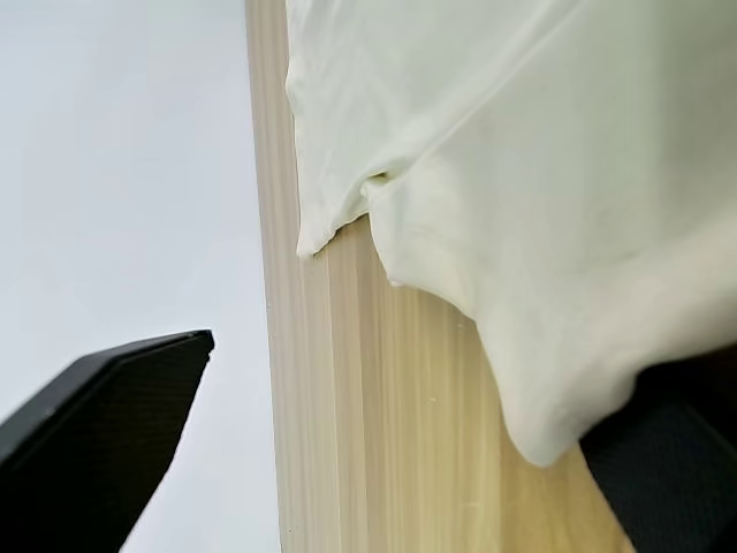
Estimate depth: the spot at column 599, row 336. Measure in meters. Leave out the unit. 0.064
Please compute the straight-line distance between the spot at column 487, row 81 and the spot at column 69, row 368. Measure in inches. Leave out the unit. 5.1
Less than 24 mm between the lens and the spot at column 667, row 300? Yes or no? no
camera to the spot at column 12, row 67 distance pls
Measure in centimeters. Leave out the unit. 46.7
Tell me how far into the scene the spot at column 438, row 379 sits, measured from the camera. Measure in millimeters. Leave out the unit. 163
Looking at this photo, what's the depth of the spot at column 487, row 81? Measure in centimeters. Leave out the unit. 11.1
